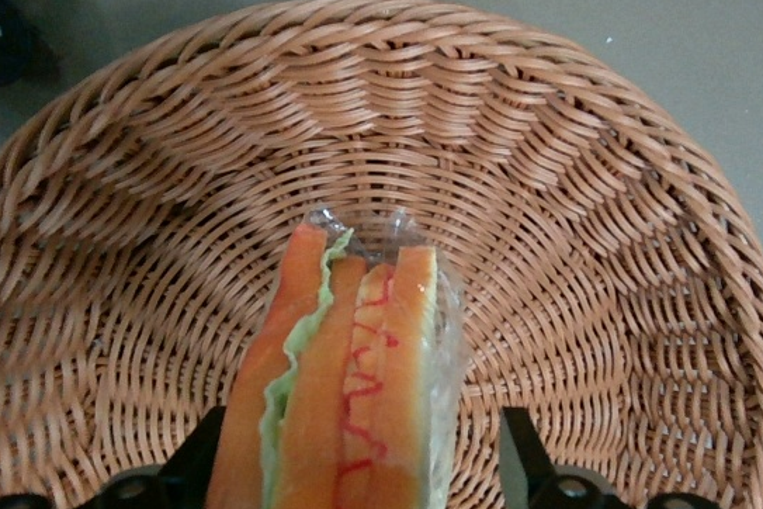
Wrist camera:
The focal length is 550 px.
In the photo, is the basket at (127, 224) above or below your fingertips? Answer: above
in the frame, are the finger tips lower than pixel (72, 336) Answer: yes
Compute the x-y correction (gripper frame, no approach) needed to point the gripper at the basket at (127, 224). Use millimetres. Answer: 88 millimetres left / 57 millimetres up
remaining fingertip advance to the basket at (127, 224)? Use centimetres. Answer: 3.7 centimetres
